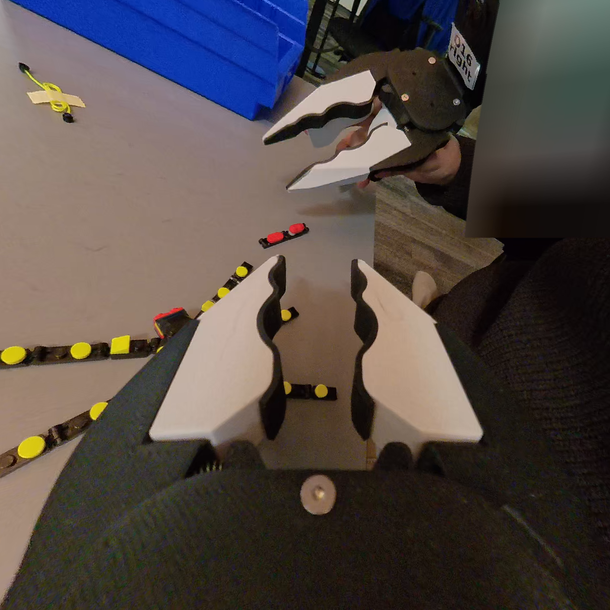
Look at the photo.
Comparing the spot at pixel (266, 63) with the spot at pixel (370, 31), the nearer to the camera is the spot at pixel (266, 63).
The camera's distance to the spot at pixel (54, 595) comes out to 4.6 cm.
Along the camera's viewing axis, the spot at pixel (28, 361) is 15.1 cm out.
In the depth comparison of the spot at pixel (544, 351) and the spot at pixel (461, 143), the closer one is the spot at pixel (544, 351).
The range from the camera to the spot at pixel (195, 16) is 28.5 cm.
